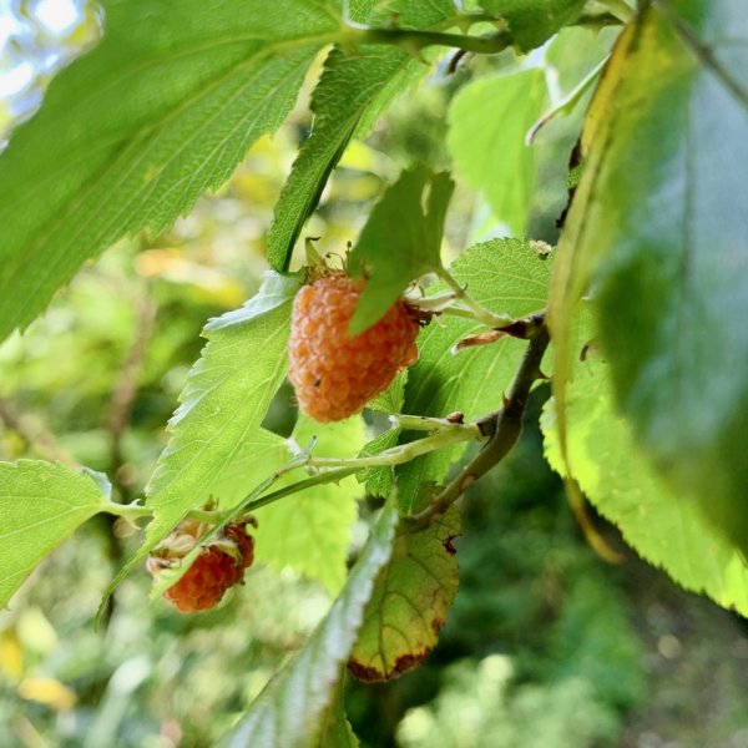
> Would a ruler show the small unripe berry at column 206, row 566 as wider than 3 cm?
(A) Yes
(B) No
B
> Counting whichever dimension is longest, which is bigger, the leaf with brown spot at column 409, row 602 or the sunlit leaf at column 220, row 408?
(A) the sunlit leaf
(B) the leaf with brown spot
A
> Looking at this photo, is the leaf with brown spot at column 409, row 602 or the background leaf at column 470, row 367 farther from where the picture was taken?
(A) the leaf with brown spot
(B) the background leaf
B
